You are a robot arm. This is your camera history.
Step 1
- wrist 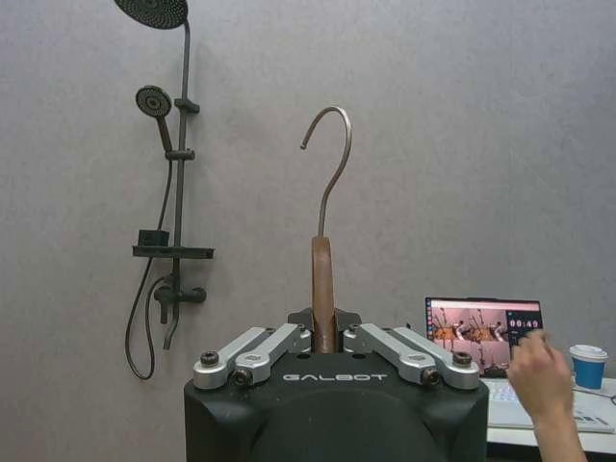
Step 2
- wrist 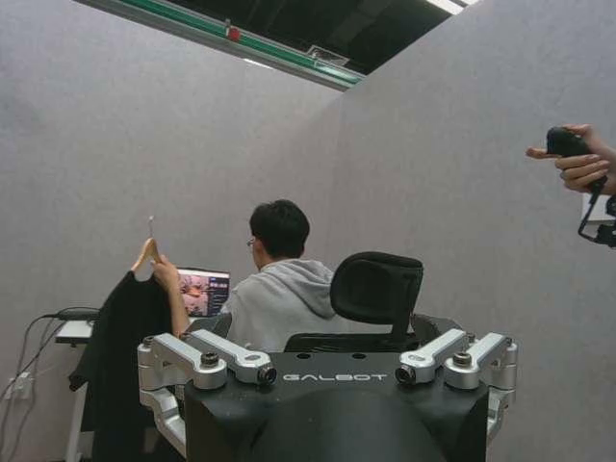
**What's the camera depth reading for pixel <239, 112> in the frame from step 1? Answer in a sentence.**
The depth is 1.29m.

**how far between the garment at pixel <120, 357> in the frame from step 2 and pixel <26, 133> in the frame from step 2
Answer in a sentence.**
I get 1.20m.

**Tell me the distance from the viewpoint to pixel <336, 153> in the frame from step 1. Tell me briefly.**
Maybe 1.21m.

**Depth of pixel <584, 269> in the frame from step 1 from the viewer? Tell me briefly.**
Close to 1.13m.

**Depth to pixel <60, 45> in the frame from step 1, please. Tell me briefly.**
About 1.39m.

